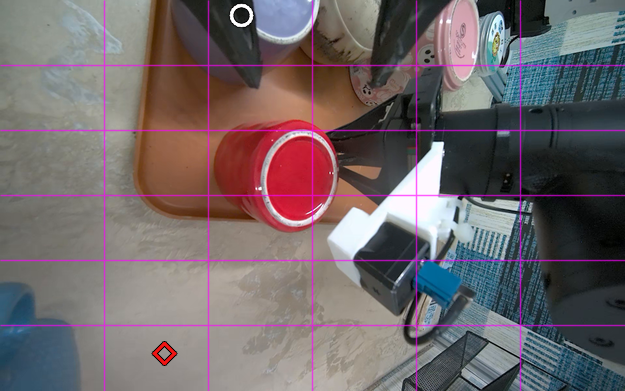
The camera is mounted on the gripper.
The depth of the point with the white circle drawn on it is 0.076 meters.
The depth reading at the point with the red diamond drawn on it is 0.213 meters.
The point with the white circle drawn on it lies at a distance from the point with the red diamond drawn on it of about 0.271 meters.
